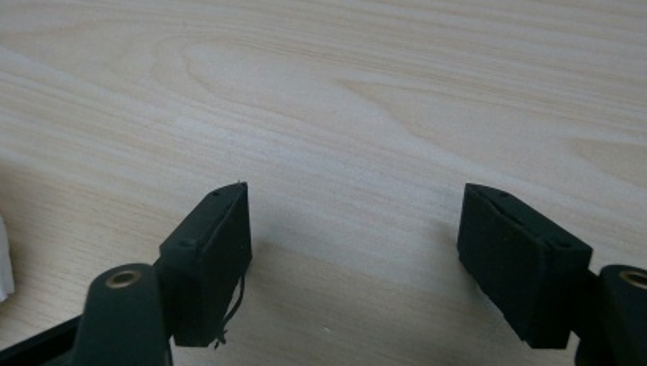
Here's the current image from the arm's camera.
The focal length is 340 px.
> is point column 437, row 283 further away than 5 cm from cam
yes
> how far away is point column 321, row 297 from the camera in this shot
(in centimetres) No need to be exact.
The camera is 10 cm from point column 321, row 297.
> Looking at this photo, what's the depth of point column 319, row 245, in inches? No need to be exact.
About 4 in.
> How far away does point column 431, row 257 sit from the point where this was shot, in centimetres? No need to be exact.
Around 10 cm.
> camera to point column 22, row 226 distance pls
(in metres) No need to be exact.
Depth: 0.11 m.
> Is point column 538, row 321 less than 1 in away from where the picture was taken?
no
